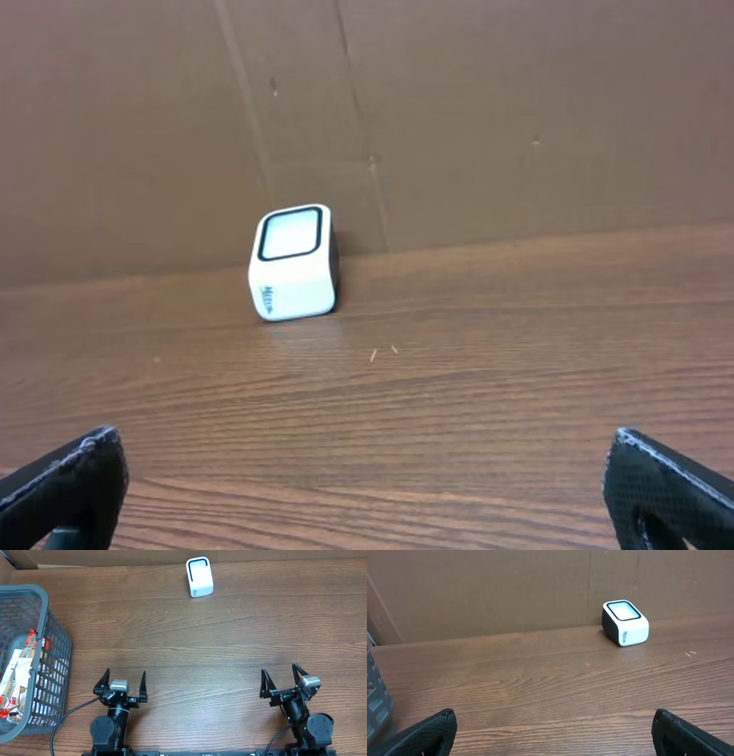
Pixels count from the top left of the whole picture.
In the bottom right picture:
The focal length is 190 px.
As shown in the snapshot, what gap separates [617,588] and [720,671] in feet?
1.14

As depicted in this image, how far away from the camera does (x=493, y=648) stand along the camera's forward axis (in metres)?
0.54

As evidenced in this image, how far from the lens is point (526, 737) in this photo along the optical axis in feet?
0.91

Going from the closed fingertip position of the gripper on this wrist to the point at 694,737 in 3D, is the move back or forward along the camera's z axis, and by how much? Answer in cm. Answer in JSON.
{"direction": "back", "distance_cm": 3.0}

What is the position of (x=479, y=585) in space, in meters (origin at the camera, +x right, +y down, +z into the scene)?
(-0.223, -0.212, 0.571)

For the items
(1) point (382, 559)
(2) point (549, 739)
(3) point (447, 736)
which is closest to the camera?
(3) point (447, 736)

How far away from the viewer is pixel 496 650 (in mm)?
529

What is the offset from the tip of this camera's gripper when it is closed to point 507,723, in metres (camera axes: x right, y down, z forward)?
(-0.072, 0.081, 0.210)

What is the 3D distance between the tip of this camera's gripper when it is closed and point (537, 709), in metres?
0.24

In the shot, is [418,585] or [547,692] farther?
[418,585]

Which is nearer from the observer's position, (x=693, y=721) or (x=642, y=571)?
(x=693, y=721)

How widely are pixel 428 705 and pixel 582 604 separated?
0.49m

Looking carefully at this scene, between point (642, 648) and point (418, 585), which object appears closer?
point (642, 648)

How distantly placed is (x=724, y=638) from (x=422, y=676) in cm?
78.3

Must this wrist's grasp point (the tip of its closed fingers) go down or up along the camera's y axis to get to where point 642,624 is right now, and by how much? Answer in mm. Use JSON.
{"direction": "up", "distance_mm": 110}

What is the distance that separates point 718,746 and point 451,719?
109 millimetres

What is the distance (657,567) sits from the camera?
561 mm

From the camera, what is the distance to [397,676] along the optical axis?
0.45 m

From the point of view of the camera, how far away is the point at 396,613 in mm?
618

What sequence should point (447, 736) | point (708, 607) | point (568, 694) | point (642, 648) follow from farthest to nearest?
point (708, 607)
point (642, 648)
point (568, 694)
point (447, 736)

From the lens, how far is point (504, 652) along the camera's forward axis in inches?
20.18

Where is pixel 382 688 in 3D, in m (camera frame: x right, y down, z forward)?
(-0.254, 0.052, 0.277)

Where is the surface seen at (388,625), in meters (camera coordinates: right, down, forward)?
(-0.565, -0.097, 0.640)

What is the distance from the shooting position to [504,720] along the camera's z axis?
311 mm

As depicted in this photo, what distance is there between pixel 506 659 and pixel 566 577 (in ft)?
0.99

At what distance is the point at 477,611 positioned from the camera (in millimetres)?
613

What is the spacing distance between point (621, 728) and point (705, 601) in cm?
61.6
